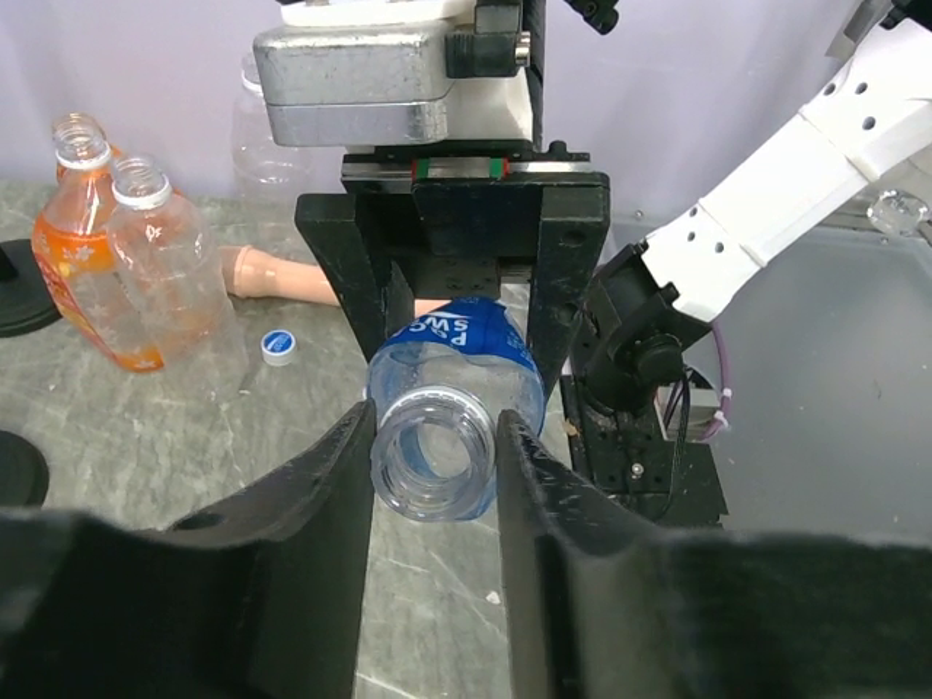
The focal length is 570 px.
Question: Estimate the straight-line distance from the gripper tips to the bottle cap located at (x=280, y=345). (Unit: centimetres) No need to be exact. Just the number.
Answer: 39

